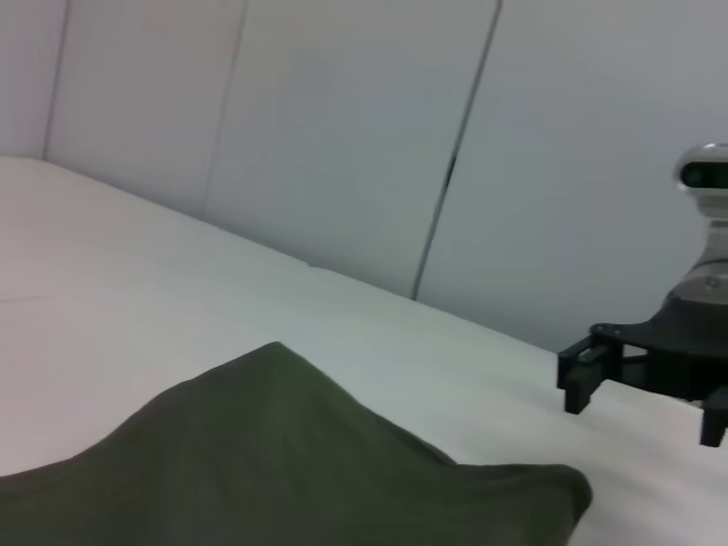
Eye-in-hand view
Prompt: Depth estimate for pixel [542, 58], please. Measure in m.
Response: About 0.818 m.

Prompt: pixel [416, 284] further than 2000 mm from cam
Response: No.

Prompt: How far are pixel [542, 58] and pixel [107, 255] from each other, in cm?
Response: About 54.0 cm.

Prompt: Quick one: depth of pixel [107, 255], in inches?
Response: About 29.0 in.

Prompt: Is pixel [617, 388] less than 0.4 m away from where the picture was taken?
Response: No.

